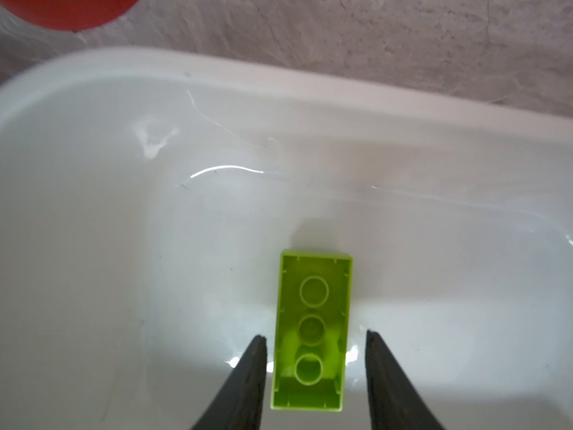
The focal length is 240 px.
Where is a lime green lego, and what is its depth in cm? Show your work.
Pixel: (312, 294)
Edge pixels: (276, 329), (346, 333)
Size in the image = sqrt((346 - 276)**2 + (333 - 329)**2) = 70 px
True size ~ 3.0 cm
Distance = focal length * true size / size in the image = 240 * 3.0 / 70 = 10.3 cm
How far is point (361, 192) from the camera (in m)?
0.116
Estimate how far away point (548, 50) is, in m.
0.118
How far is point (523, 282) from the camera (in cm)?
12.0
